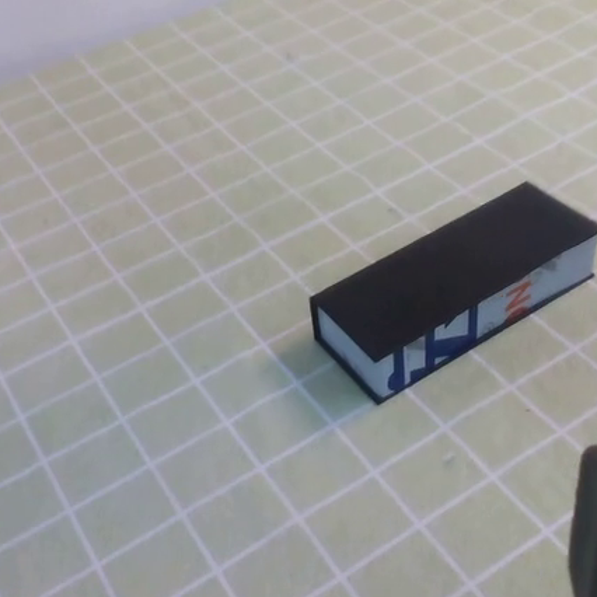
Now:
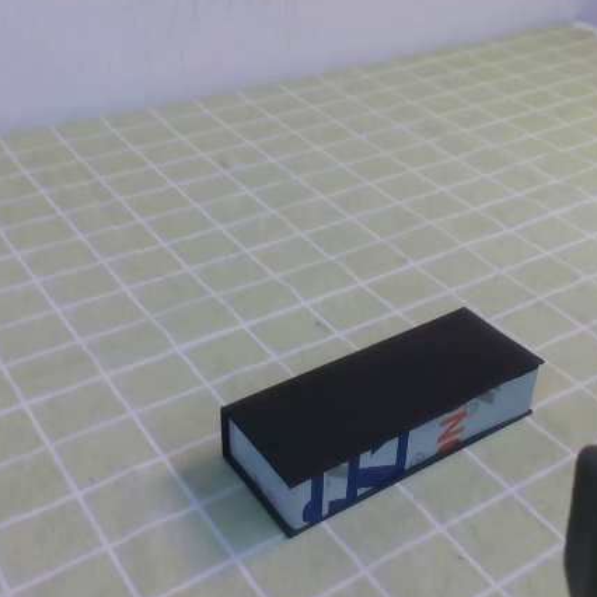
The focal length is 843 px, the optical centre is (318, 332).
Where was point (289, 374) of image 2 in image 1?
[368, 261]
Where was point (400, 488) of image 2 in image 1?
[473, 355]
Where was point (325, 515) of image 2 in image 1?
[408, 383]
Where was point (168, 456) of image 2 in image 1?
[268, 343]
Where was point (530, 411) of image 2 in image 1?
[592, 274]
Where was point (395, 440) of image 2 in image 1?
[466, 313]
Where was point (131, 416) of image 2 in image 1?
[231, 311]
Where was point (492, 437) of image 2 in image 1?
[557, 302]
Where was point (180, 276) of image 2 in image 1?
[259, 177]
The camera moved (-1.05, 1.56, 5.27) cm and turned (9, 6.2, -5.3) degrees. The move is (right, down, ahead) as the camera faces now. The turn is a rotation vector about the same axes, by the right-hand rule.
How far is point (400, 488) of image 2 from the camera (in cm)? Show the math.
Match in image 1: (473, 355)
Lens distortion: small
With the camera's turn undone = (473, 355) rotated by (-9, -6.2, 5.3) degrees = (373, 498)
Parallax in x = 373 − 400 = -27 px
Pixels from centre = 373 − 318 = 55 px
Depth = (focal length × move right − pixels from centre × move ahead) / parallax = (843 × (-1.05) − 55 × 5.27) / (-27) = (-885.15 − 289.85) / (-27) = -1175 / (-27) = 43.5 cm
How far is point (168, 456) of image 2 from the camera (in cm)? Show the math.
Match in image 1: (268, 343)
Lens distortion: small
With the camera's turn undone = (268, 343) rotated by (-9, -6.2, 5.3) degrees = (167, 469)
Parallax in y = 469 − 456 = 13 px
Pixels from centre = 469 − 332 = 137 px
Depth = (focal length × move down − pixels from centre × move ahead) / parallax = (843 × 1.56 − 137 × 5.27) / 13 = (1315.08 − 721.99) / 13 = 593.09 / 13 = 45.6 cm
